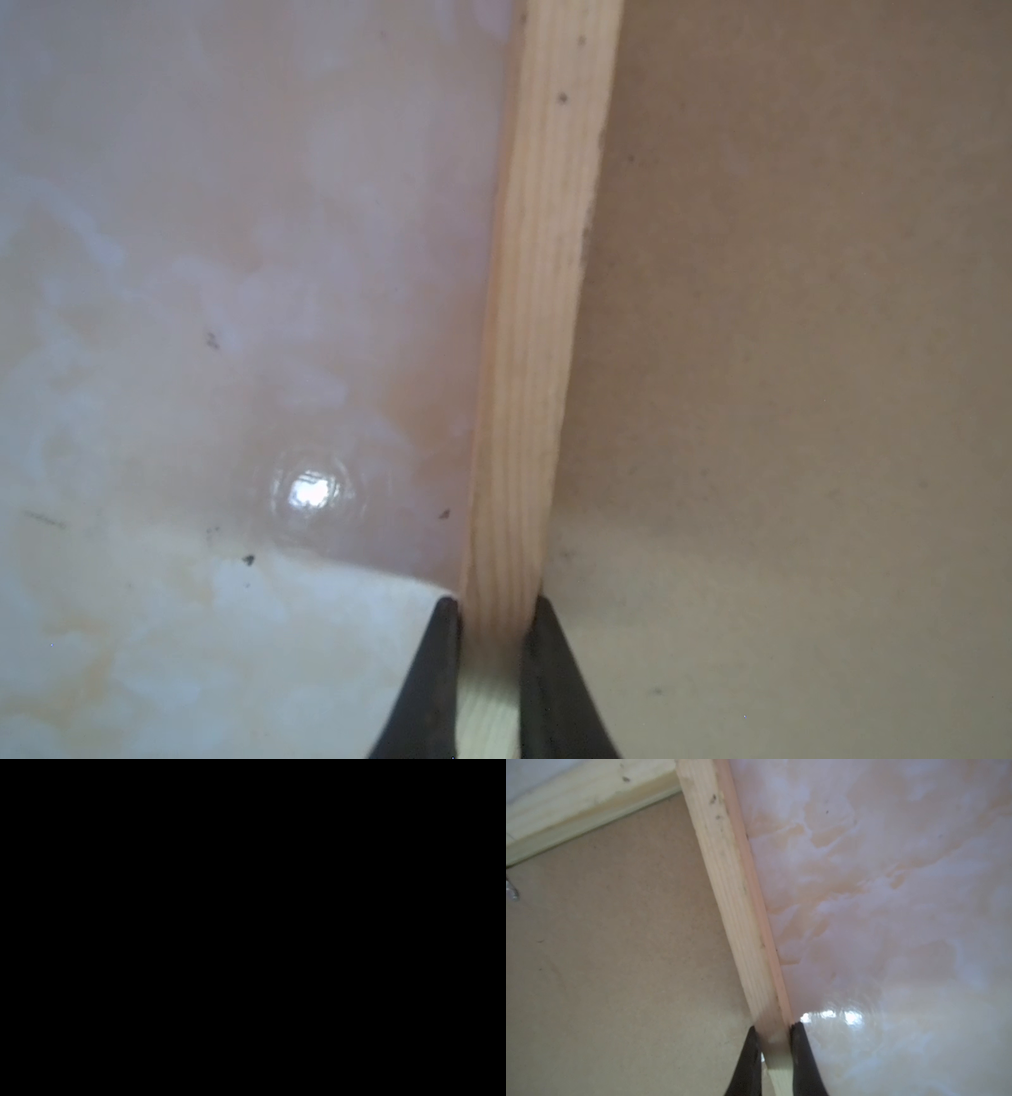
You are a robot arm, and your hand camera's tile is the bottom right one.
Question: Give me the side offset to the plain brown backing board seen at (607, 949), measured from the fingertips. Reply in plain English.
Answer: The lateral offset of the plain brown backing board seen at (607, 949) from the gripper fingertips is 9.2 cm to the left.

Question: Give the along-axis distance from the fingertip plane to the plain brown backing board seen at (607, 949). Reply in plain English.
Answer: The gripper's remaining advance to be level with the plain brown backing board seen at (607, 949) is 2.9 cm.

